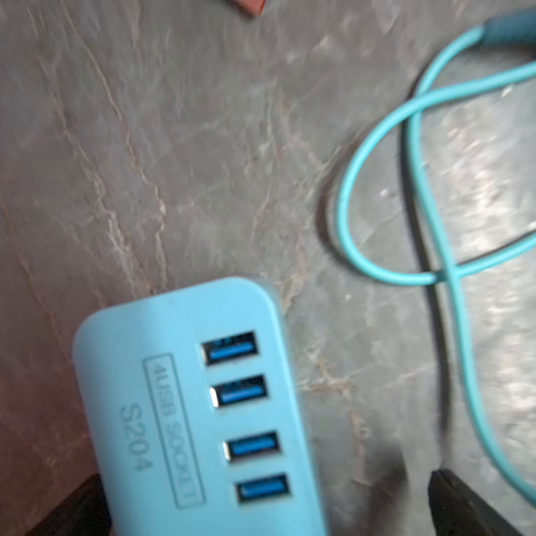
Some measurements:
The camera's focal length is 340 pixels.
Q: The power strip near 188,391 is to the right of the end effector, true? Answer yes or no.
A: no
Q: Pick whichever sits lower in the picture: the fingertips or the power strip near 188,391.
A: the fingertips
